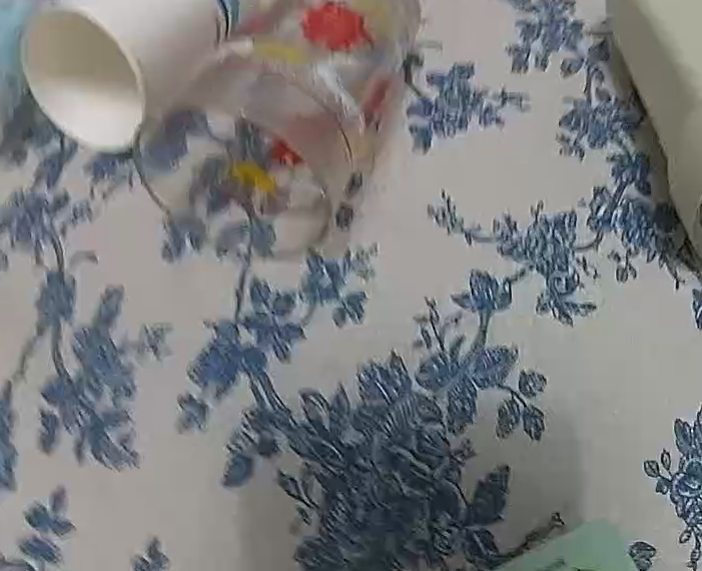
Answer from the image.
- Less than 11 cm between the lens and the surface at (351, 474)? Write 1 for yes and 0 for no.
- 0
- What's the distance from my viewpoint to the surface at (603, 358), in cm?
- Maybe 18.0 cm.
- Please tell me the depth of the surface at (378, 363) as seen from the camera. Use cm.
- 18.4 cm from the camera.
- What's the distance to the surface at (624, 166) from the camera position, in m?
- Estimated at 0.220 m.
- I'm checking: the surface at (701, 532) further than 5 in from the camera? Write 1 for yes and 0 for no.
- 1
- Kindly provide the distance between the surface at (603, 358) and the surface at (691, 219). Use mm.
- roughly 53 mm
